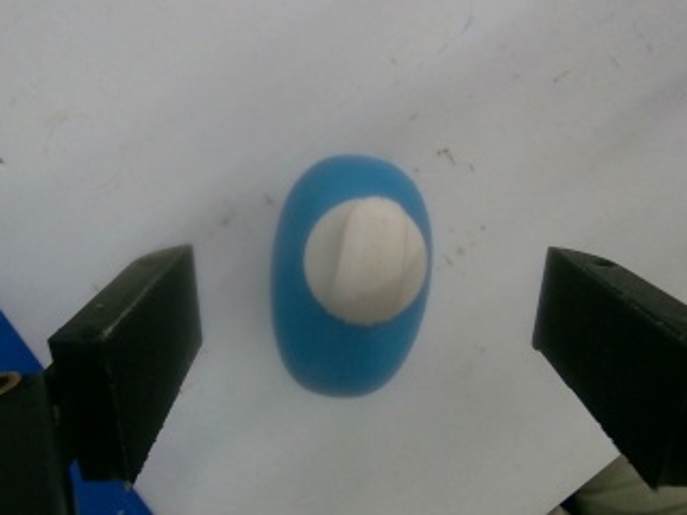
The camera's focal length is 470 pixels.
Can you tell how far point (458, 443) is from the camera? 31.8 cm.
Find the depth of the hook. Hook not visible.
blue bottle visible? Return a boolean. True
